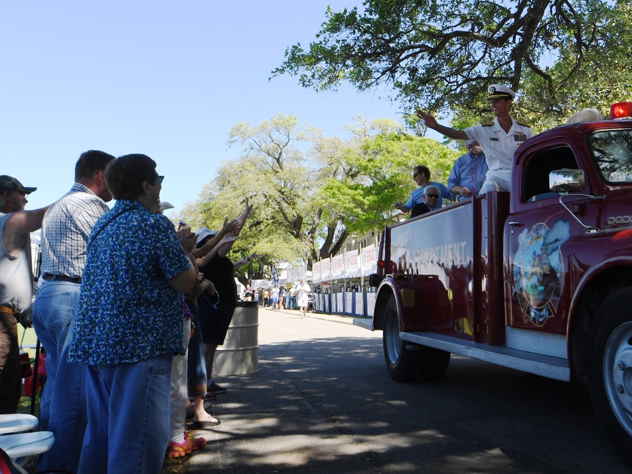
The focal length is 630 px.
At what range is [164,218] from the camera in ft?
9.89

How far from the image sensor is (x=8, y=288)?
14.6 feet

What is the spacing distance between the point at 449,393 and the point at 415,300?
1069 millimetres

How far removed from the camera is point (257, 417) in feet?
19.1

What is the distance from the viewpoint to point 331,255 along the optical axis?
52842 mm

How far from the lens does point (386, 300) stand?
8.12m

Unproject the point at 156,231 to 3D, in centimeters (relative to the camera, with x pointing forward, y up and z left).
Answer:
(294, 3, 74)

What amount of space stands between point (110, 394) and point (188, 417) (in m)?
2.89

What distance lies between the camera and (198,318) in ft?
18.5

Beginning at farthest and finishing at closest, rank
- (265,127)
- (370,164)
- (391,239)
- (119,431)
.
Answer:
(265,127) → (370,164) → (391,239) → (119,431)

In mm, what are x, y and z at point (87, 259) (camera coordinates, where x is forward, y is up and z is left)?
(3116, -113, 1125)

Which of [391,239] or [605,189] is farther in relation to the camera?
[391,239]

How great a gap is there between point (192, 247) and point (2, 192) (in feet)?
5.16

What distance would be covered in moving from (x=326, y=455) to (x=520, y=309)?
196 centimetres

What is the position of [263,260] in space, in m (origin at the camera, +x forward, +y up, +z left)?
(56.47, -2.11, 4.72)

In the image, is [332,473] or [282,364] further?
[282,364]

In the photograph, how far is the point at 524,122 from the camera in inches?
533

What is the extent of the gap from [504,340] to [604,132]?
75.0 inches

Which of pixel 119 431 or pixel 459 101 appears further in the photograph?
pixel 459 101

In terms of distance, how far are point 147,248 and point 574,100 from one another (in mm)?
12679

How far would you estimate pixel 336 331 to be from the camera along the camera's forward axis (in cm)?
1764

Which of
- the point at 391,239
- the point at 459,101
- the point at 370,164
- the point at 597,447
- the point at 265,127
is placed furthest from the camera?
the point at 265,127

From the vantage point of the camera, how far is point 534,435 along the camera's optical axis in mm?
4815
